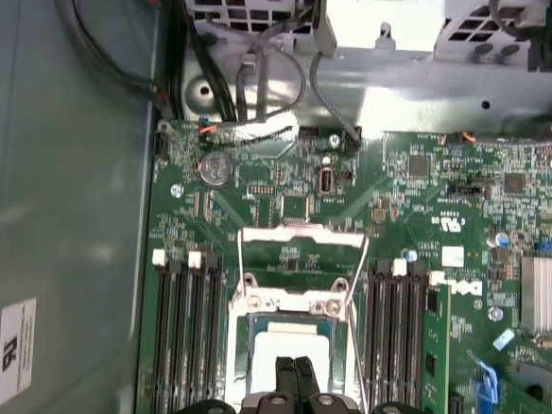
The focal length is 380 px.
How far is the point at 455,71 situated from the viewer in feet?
0.82

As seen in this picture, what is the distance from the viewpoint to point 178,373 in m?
0.22

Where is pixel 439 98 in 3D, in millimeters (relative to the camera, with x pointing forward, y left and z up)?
(249, -108, 71)

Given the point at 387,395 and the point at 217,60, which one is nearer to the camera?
the point at 387,395

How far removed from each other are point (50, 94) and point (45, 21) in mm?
24

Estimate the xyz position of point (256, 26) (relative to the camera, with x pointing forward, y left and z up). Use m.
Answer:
(0.236, 0.012, 0.113)

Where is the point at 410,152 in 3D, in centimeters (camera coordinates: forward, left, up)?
(23.2, -8.2, 3.3)

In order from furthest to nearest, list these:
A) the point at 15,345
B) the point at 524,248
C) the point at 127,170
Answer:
the point at 524,248, the point at 127,170, the point at 15,345

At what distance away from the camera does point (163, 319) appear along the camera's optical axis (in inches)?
8.65

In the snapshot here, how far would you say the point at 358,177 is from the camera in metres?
0.23

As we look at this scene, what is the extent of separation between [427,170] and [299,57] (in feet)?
0.36

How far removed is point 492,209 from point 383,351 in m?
0.11

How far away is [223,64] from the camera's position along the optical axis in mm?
253

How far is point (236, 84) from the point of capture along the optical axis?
0.25 metres

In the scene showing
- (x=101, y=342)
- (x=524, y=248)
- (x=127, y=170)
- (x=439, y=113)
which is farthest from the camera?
(x=439, y=113)

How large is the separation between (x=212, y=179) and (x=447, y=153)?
5.68 inches

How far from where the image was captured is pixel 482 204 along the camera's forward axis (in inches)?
9.02

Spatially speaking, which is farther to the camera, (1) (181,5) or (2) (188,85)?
(2) (188,85)

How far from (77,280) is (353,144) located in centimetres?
16.0

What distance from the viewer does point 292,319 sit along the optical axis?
0.713 feet

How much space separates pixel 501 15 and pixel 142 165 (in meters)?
0.22

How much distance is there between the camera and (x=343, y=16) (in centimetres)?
15.3

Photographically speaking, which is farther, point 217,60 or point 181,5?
point 217,60
